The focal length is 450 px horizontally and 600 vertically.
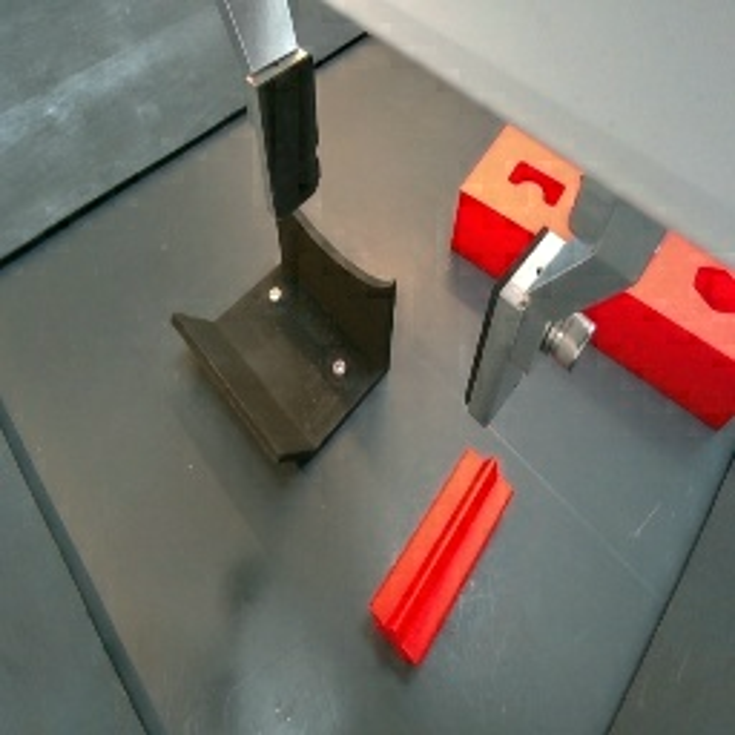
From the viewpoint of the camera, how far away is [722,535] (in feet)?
0.90

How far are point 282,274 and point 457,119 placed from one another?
25.1cm

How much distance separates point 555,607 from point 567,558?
0.084ft

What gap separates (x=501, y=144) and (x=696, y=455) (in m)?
0.23

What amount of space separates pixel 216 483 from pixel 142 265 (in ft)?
0.58

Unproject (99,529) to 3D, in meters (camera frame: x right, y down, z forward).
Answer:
(-0.169, 0.079, 0.289)

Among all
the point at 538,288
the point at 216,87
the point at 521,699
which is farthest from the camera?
the point at 216,87

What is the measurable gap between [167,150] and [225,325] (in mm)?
186

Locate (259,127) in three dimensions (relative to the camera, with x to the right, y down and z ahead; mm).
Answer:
(-35, -63, 156)

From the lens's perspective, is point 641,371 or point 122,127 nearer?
point 641,371

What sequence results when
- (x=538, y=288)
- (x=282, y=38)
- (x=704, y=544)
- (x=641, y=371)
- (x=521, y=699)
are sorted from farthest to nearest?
(x=641, y=371)
(x=704, y=544)
(x=521, y=699)
(x=282, y=38)
(x=538, y=288)

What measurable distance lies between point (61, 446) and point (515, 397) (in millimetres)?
329

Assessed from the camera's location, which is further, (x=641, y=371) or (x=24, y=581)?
(x=641, y=371)

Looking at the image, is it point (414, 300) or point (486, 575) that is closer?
point (486, 575)

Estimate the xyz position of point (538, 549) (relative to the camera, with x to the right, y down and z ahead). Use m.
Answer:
(0.115, 0.088, 0.285)

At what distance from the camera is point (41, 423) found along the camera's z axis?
12.68 inches

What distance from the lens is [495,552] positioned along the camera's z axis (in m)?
0.28

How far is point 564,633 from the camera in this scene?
26.4 cm

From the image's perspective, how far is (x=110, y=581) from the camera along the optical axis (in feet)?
0.90

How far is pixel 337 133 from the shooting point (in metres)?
0.47

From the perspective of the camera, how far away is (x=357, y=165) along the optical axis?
452 mm

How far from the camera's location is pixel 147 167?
438 millimetres

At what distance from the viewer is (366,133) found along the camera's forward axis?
0.47m
